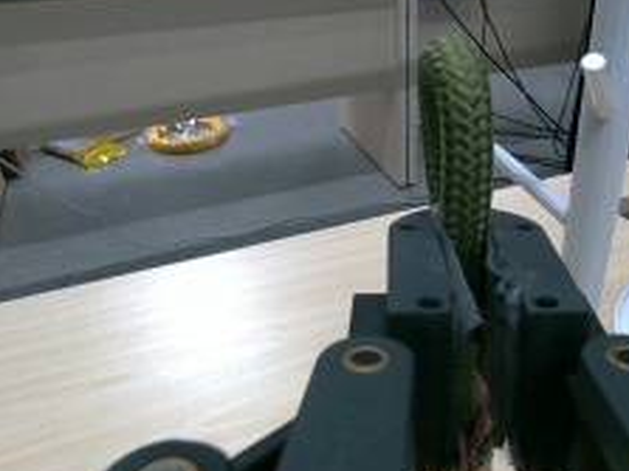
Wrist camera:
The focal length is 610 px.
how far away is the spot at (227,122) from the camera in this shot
238.0 centimeters or so.
